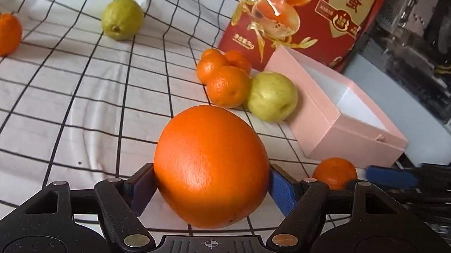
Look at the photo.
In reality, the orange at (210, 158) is 2.3 in wide.
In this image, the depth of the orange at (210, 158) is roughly 4.4 in.
